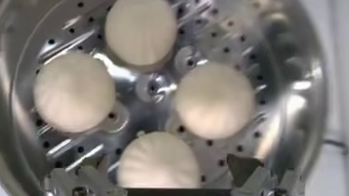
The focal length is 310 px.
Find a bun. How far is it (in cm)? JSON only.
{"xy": [159, 165], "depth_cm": 26.6}
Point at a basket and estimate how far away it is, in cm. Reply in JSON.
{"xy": [282, 54], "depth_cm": 30.0}
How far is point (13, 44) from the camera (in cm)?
29.6
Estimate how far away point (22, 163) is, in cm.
27.4
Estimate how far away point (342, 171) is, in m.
0.46
